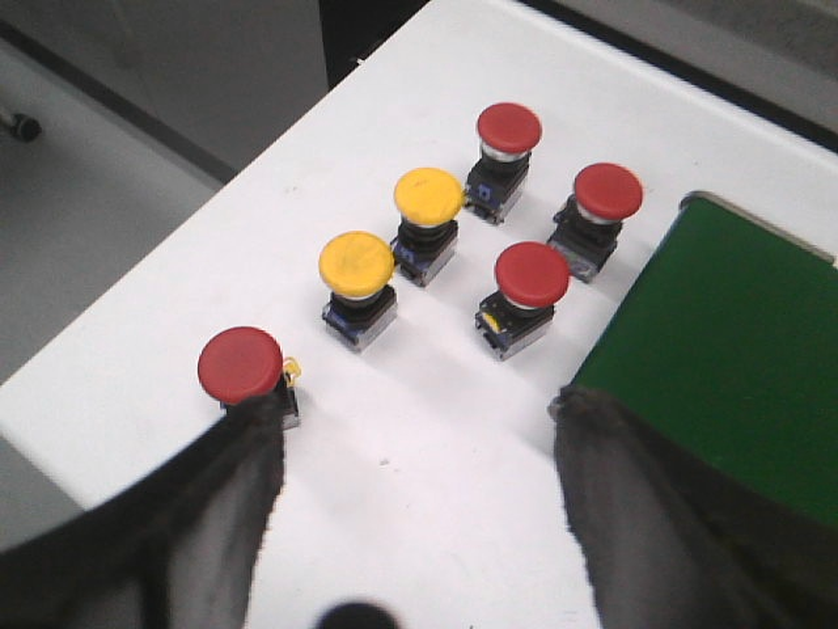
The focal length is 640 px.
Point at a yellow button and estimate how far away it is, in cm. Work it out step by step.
Position in the image: (356, 261)
Opposite edges: (320, 264), (393, 264)
Apparent size = 393 - 320 = 73 px
Real size ≈ 3.7 cm
Distance from the camera = focal length * real size / apparent size = 640 * 3.7 / 73 = 32.4 cm
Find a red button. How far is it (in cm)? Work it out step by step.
Position in the image: (530, 271)
Opposite edges: (495, 274), (568, 274)
Apparent size = 568 - 495 = 73 px
Real size ≈ 3.7 cm
Distance from the camera = focal length * real size / apparent size = 640 * 3.7 / 73 = 32.4 cm
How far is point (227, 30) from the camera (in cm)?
86.4
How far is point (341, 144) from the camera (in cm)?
45.7
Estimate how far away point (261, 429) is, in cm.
10.3
